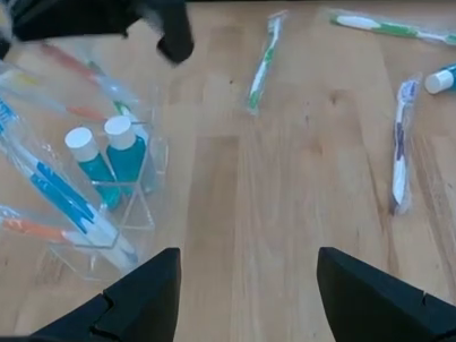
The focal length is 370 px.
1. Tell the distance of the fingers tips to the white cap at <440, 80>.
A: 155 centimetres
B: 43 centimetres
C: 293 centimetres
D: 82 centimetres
B
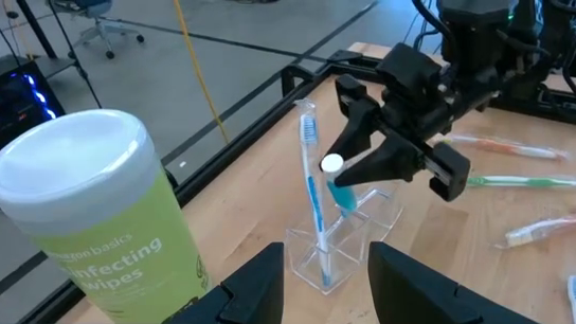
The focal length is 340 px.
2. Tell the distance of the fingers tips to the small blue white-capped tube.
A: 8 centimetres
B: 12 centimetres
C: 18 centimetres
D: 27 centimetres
D
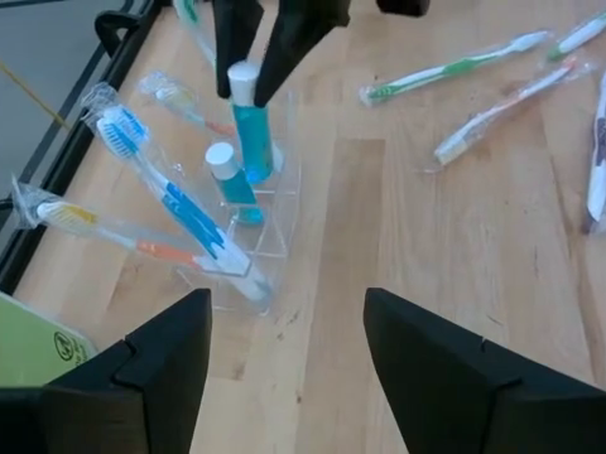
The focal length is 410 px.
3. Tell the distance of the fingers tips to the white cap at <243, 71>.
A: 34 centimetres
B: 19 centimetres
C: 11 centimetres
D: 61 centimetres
B
